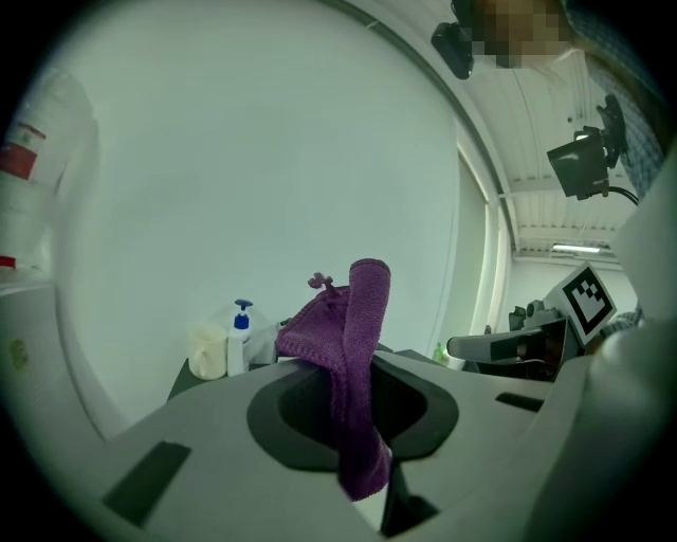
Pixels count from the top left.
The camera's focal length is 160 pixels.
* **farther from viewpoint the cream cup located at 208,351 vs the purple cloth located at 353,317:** the cream cup
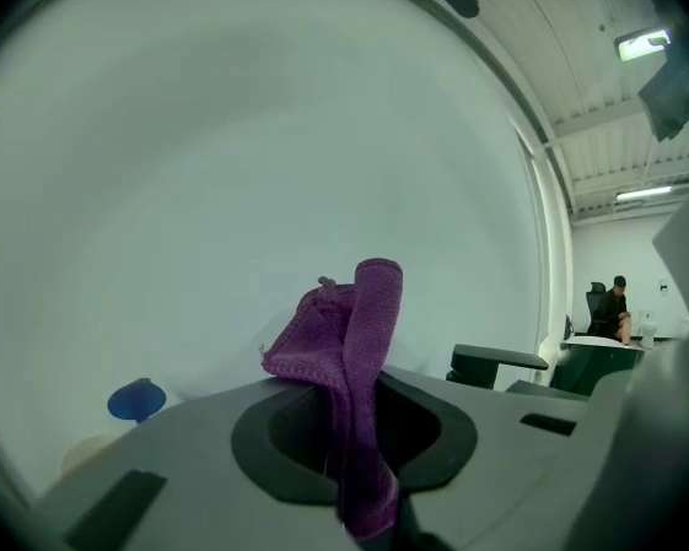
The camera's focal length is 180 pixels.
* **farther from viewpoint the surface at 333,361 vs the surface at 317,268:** the surface at 317,268
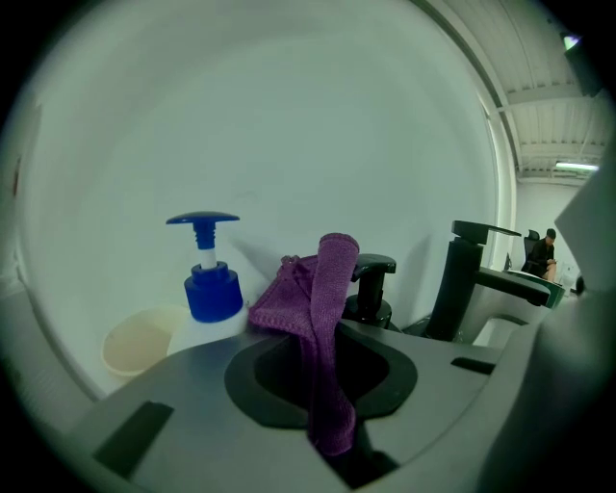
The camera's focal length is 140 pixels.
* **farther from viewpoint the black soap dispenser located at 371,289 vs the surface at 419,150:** the surface at 419,150
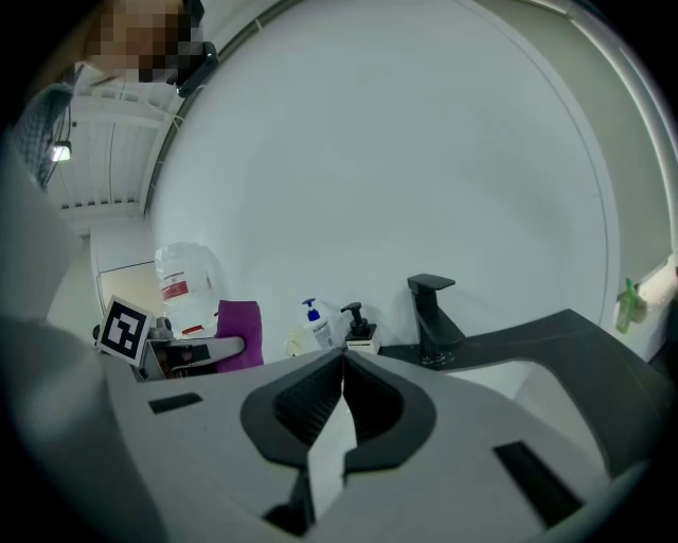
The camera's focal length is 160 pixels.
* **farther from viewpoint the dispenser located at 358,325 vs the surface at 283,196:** the surface at 283,196
